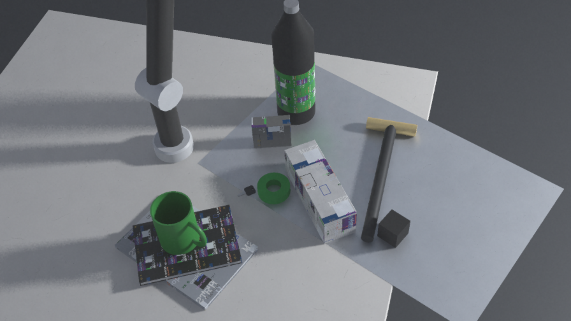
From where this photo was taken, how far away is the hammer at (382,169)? 1.47 metres.
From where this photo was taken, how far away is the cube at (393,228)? 1.36 metres.
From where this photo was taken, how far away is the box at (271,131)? 1.52 metres.
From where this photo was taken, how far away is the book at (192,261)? 1.36 metres.
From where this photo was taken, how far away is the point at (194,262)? 1.36 metres.
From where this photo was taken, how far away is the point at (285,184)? 1.47 metres.
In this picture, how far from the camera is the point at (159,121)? Looks like 1.46 metres.
